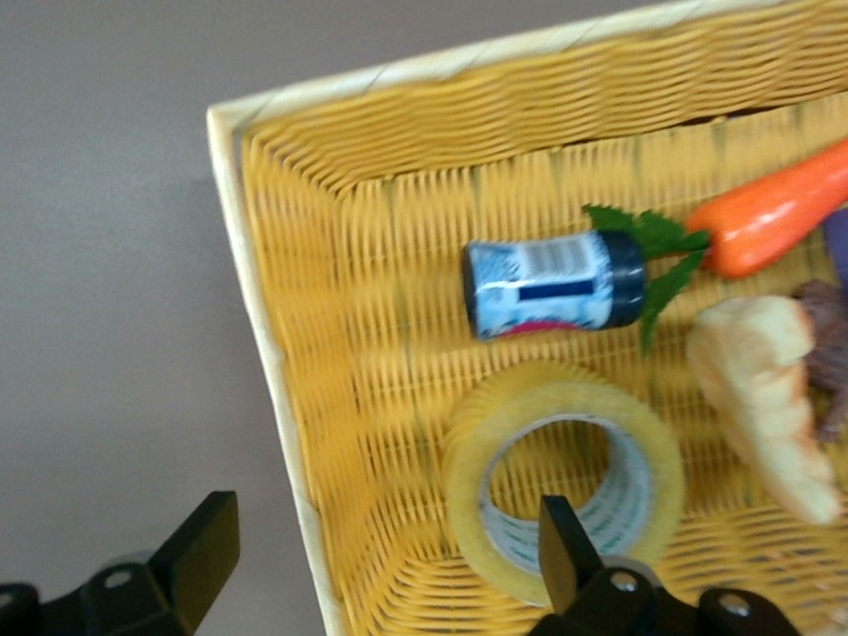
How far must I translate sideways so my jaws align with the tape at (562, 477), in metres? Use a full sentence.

To line the gripper up with the tape at (562, 477), it needs to move 0.086 metres right.

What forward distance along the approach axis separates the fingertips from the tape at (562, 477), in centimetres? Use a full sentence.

Only counting the approach direction, the tape at (562, 477) is forward of the fingertip plane by 11.2 centimetres.

